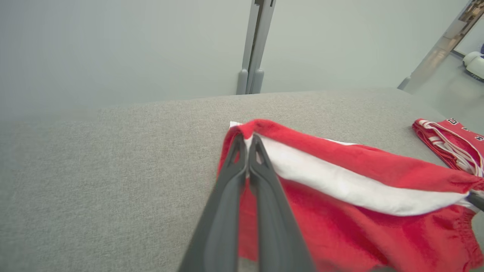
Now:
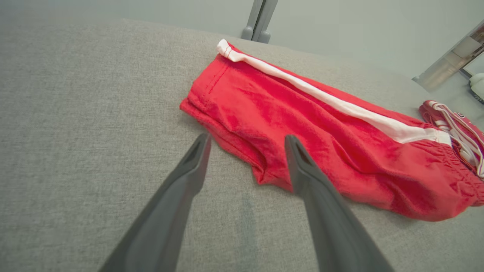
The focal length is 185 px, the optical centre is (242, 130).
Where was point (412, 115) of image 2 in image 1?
[406, 134]
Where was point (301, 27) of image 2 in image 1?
[290, 59]
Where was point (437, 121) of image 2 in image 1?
[430, 138]
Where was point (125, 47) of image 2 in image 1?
[157, 138]
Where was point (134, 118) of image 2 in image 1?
[182, 207]
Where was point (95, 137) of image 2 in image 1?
[159, 231]
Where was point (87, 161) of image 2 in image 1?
[159, 253]
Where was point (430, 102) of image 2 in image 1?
[420, 122]
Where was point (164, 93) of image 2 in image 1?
[198, 177]
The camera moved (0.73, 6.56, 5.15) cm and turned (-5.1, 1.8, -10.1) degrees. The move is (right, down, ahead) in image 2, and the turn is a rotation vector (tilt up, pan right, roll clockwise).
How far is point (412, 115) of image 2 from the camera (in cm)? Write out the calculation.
Same point in image 1: (406, 134)
Lens distortion: too large to triangulate
Depth ≈ 33.5 cm
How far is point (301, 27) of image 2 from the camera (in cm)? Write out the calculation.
Same point in image 1: (290, 59)
Lens distortion: small
With the camera's turn undone = (290, 59) rotated by (5.1, -1.8, 10.1) degrees = (299, 50)
Parallax in y = 50 - 27 = 23 px
Pixels from centre = 50 - 130 = -80 px
Depth = (focal length × move down - pixels from centre × move ahead) / parallax = (185 × 6.56 - (-80) × 5.15) / 23 = (1213.6 - (-412)) / 23 = 1625.6 / 23 = 70.7 cm
